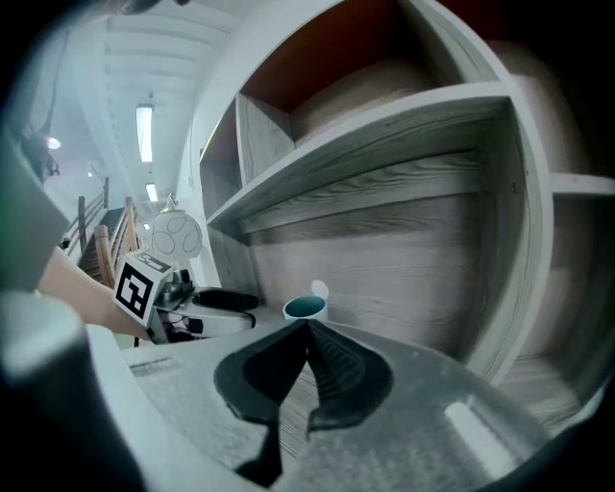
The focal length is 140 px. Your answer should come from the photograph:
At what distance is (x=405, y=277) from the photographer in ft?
0.681

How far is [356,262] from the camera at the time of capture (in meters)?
0.261

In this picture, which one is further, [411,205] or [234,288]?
[234,288]

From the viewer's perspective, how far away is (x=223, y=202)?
0.455 m

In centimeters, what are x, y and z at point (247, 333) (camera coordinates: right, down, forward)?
(-3.6, 5.1, 7.3)

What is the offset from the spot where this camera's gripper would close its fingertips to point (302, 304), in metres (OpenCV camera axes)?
(-0.006, 0.069, 0.185)

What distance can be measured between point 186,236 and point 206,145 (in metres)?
0.280

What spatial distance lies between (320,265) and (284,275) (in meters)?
0.138

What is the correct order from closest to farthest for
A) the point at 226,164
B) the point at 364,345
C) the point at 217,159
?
the point at 364,345, the point at 217,159, the point at 226,164

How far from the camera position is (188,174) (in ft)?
3.882

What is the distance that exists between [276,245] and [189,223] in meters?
0.225

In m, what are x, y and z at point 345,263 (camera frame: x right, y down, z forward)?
(0.072, 0.035, 0.275)

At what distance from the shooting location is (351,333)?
0.082 meters

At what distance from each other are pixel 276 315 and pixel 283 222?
1.036ft

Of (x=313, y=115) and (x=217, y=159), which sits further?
(x=217, y=159)

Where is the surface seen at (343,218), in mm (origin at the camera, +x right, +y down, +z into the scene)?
(63, -50, 256)

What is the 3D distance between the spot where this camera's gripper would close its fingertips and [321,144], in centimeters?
14.5

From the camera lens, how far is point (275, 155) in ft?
0.822

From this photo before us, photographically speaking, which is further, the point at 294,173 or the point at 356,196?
the point at 356,196

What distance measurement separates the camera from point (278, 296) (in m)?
0.460

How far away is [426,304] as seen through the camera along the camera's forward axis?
190 millimetres

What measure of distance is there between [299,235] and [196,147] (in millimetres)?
1355

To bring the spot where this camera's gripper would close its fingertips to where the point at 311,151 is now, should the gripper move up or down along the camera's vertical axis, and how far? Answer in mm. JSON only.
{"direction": "up", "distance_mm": 142}

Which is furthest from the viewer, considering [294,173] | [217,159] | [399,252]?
[217,159]

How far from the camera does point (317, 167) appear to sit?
162 mm

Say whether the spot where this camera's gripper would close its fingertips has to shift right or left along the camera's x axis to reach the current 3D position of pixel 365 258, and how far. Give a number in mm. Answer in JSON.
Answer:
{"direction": "right", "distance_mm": 108}

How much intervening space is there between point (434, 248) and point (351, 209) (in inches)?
5.68
